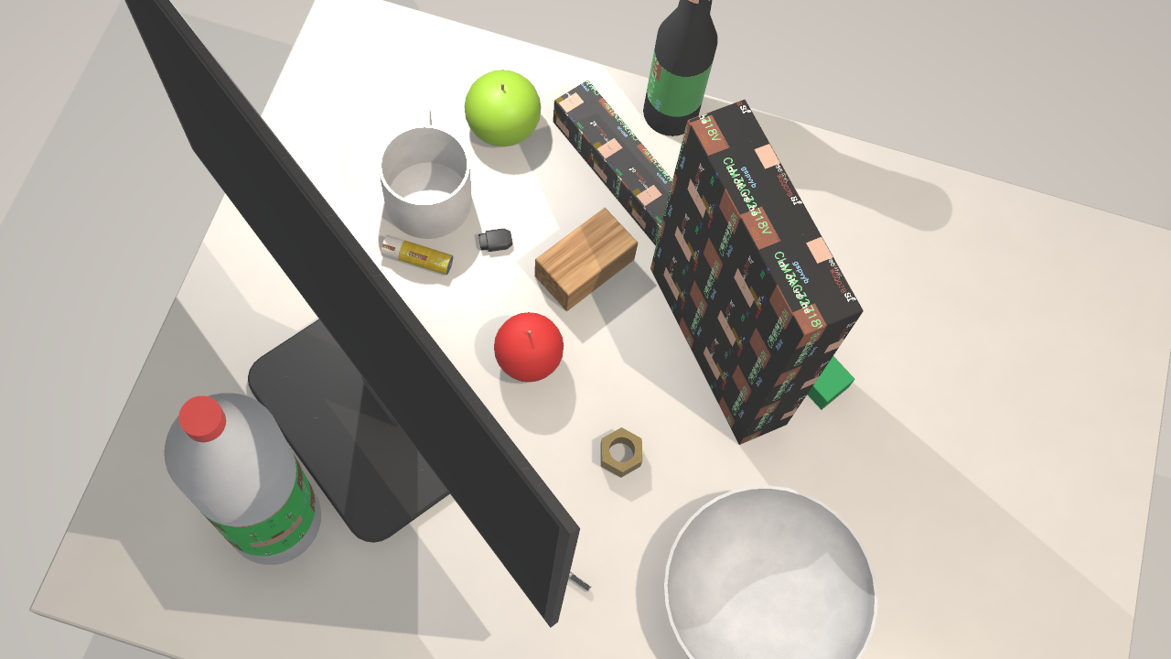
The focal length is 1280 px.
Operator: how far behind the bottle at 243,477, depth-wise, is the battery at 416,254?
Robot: 0.33 m
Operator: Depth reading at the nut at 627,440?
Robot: 1.23 m
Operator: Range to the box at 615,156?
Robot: 1.31 m
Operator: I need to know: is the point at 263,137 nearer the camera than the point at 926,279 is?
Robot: yes
